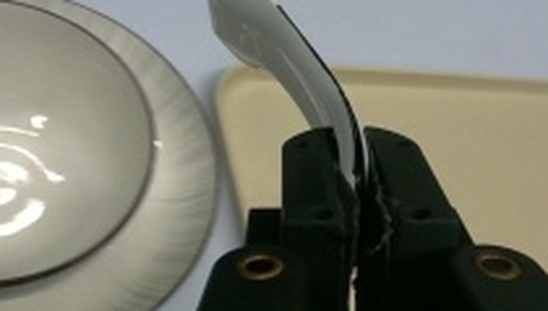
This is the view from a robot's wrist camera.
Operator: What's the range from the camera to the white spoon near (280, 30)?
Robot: 12.3 centimeters
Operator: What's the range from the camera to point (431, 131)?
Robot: 40.0 centimeters
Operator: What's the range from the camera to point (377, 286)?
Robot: 8.5 centimeters
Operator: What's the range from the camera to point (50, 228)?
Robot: 24.4 centimeters
